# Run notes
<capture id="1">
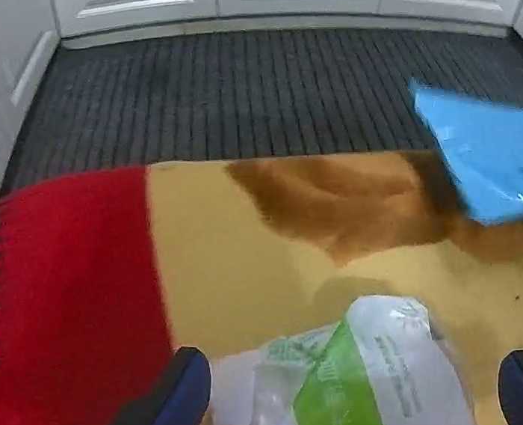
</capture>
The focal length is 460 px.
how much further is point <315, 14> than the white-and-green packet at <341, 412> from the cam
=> Roughly 43.3 inches farther from the camera.
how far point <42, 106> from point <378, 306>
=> Estimated: 44.6 inches.
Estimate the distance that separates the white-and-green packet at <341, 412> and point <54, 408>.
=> They're about 3.9 inches apart.
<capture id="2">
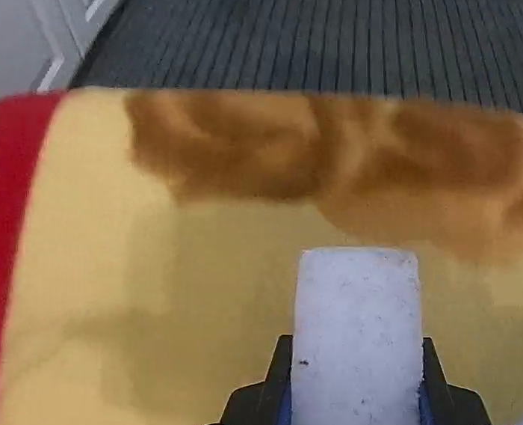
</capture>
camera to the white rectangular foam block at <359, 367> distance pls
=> Estimated at 3.3 inches.
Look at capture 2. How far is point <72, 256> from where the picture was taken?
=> Maybe 6.2 inches.
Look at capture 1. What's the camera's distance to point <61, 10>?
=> Close to 43.3 inches.
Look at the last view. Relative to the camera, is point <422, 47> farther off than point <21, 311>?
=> yes
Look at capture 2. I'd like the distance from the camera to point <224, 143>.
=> Roughly 6.9 inches from the viewpoint.
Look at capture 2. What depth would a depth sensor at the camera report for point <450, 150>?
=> Roughly 6.4 inches.
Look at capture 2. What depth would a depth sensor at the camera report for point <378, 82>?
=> Around 35.5 inches.
